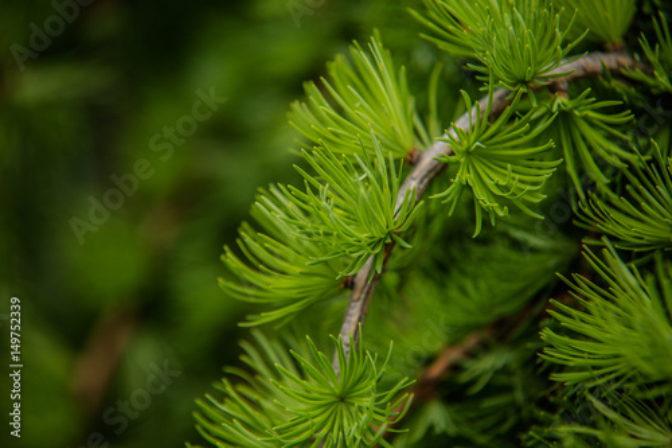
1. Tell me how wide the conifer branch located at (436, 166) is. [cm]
The conifer branch located at (436, 166): about 0.5 cm.
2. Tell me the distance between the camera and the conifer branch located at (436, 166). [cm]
Somewhere near 13.7 cm.
